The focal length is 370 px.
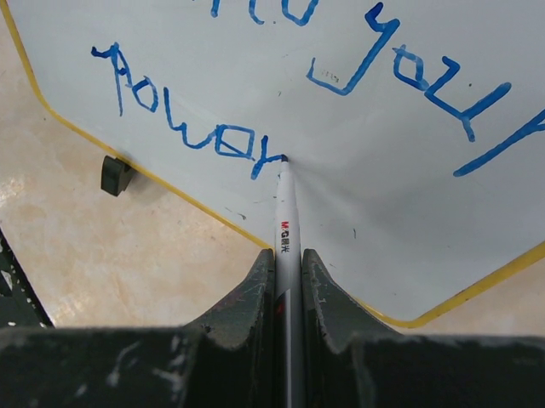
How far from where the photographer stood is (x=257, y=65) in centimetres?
15.3

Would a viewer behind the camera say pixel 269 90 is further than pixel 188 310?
No

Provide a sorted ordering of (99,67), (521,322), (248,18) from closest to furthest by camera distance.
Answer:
1. (248,18)
2. (99,67)
3. (521,322)

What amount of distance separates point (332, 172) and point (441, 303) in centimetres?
9.9

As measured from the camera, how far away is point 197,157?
0.220m

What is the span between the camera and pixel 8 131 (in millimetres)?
308

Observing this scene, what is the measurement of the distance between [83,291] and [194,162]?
0.520 ft

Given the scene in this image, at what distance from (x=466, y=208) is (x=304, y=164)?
7.5 cm

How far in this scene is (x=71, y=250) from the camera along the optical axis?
0.302 meters

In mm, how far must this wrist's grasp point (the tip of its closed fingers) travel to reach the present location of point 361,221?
53

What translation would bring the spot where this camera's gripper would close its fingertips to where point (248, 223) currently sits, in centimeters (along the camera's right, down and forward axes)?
(-2.4, -0.9, 9.3)

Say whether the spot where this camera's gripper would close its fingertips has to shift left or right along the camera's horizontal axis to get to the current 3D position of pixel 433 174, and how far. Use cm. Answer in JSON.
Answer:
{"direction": "right", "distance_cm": 5.7}

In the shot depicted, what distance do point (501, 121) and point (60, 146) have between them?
1.000 feet

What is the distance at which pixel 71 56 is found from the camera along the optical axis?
0.214m

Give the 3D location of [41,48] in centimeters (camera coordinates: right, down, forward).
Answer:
(-13.3, -9.0, 22.3)

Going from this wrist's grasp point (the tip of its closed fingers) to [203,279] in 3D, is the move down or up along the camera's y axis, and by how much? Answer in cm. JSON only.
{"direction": "down", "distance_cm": 3.6}

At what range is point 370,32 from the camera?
0.394 ft

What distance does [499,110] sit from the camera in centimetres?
11.5

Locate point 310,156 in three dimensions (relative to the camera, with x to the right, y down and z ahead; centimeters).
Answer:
(1.8, -2.2, 17.3)

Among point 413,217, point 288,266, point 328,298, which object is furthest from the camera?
point 413,217

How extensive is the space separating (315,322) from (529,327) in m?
0.254

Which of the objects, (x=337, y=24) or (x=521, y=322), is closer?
(x=337, y=24)

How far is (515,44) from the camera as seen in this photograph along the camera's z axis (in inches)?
3.97

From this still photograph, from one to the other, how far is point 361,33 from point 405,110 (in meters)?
0.032

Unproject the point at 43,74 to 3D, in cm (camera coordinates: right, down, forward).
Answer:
(-14.3, -8.2, 24.2)

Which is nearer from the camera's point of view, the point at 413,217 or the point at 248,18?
the point at 248,18

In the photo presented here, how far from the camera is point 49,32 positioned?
0.687 ft
